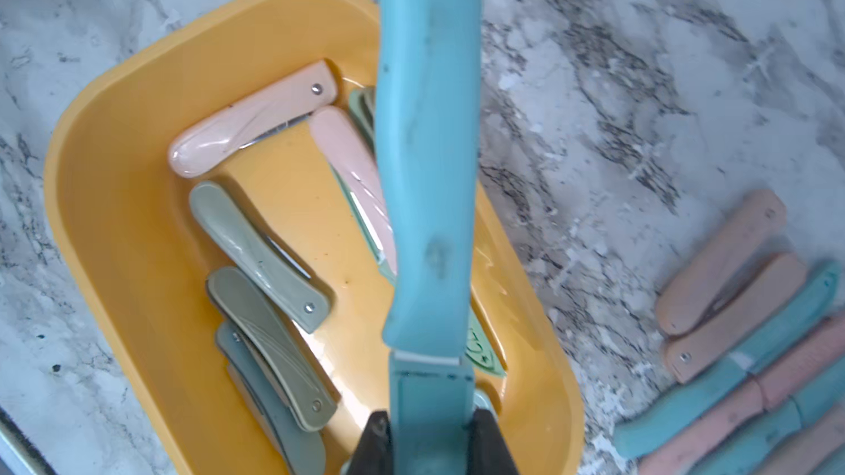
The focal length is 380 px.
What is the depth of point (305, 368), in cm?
21.2
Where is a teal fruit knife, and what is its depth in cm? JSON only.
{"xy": [683, 405], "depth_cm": 22.6}
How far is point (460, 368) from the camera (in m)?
0.077
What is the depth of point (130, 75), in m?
0.157
